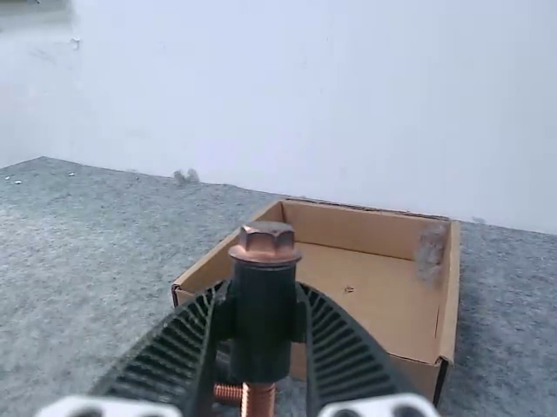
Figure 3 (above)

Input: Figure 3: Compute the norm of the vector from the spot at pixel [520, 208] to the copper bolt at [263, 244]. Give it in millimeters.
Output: 361 mm.
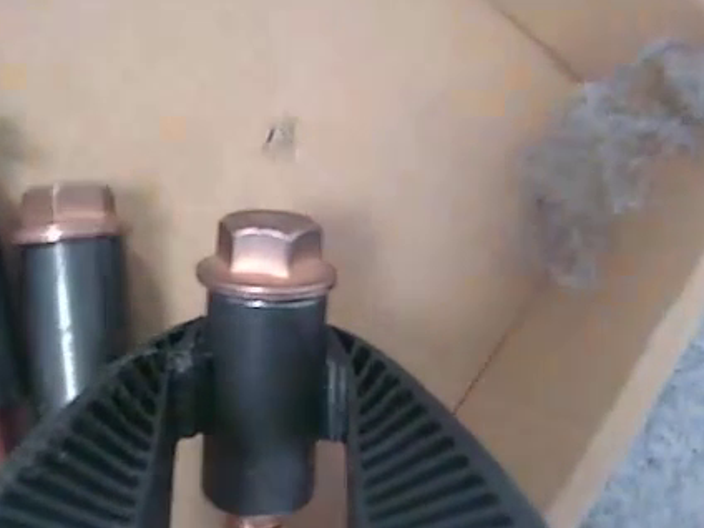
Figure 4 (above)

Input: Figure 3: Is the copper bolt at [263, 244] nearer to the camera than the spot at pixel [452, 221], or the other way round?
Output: The copper bolt at [263, 244].
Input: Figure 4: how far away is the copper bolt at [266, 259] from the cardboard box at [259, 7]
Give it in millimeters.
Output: 66 mm.
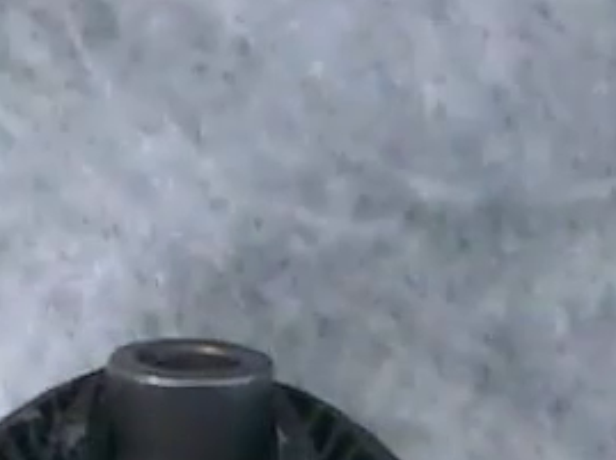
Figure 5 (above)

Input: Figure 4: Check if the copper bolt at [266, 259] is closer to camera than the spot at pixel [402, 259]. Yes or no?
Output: Yes.
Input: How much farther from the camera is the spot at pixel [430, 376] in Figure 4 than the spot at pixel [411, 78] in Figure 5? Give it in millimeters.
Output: 24 mm.
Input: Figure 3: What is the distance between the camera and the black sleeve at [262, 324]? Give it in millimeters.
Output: 106 mm.
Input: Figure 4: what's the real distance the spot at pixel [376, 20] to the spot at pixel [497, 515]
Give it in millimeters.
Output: 106 mm.
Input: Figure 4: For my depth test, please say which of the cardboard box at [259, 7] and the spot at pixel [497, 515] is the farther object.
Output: The cardboard box at [259, 7].
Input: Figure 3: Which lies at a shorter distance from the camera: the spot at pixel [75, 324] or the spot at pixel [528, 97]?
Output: The spot at pixel [75, 324].
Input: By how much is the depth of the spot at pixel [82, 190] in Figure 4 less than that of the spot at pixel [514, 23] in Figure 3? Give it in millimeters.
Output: 210 mm.
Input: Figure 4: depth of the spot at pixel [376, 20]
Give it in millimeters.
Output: 156 mm.
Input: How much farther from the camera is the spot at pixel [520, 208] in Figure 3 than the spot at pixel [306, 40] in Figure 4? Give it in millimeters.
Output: 231 mm.
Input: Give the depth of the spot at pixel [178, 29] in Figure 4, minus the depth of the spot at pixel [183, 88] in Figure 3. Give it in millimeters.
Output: -348 mm.
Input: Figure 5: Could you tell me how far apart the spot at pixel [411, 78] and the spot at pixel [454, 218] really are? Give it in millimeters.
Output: 19 mm.
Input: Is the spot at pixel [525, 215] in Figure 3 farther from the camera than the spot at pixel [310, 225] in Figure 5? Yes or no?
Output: Yes.
